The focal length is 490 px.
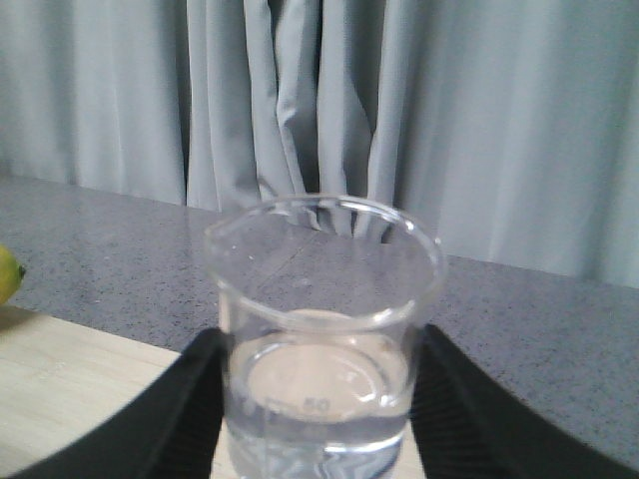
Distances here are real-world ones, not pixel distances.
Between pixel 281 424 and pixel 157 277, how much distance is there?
1.263ft

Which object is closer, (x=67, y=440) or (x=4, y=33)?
(x=67, y=440)

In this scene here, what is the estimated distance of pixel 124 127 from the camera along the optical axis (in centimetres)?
67.5

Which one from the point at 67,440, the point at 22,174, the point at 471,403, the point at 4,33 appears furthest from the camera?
the point at 22,174

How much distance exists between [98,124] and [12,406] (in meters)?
0.547

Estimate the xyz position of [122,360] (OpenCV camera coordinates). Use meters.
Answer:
(-0.119, 0.078, 0.291)

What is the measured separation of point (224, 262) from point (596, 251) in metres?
0.507

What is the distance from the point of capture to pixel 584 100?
1.569ft

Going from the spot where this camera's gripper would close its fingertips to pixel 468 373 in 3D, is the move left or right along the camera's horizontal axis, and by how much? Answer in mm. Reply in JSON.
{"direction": "right", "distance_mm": 26}

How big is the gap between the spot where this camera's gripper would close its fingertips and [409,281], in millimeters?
40

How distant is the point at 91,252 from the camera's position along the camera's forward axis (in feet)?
1.620

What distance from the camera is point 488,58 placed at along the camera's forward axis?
513 millimetres

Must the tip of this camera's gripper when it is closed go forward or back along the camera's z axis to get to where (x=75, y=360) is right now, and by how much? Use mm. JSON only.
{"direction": "forward", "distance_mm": 171}

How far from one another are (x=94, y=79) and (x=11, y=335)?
0.496 meters

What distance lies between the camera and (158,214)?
62.7cm

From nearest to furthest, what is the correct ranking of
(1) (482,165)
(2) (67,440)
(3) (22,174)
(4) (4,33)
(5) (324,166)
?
(2) (67,440) < (1) (482,165) < (5) (324,166) < (4) (4,33) < (3) (22,174)

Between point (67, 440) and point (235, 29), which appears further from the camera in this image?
point (235, 29)

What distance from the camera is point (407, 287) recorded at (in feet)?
0.468

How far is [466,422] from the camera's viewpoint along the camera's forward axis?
0.258ft

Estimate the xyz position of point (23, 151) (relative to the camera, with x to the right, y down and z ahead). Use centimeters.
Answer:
(-45.6, -11.8, 75.0)

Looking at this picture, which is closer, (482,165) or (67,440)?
(67,440)

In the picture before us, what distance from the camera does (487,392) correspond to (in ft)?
0.275

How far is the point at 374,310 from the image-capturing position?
0.417ft

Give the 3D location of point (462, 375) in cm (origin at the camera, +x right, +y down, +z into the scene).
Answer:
(2.5, 2.7, 8.9)

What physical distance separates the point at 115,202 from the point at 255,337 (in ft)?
2.107

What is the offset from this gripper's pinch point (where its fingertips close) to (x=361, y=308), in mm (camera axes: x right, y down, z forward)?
(9, -11, 9)

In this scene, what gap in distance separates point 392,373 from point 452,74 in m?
0.501
